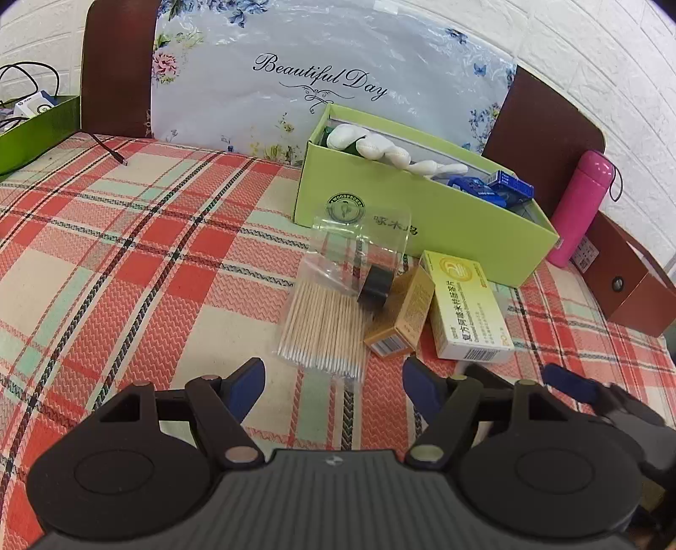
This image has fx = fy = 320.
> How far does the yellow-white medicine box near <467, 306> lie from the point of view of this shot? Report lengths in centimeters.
Close to 25.1 cm.
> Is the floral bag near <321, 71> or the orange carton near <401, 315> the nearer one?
Pretty sure it's the orange carton.
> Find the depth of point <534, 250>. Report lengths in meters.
Point <534, 250> sits about 0.291 m away.
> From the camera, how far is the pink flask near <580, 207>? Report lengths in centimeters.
About 35.6 cm from the camera.
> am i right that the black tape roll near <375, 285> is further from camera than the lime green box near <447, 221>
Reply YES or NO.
NO.
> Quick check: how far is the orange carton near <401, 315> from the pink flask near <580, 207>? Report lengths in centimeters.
approx 38.3 cm
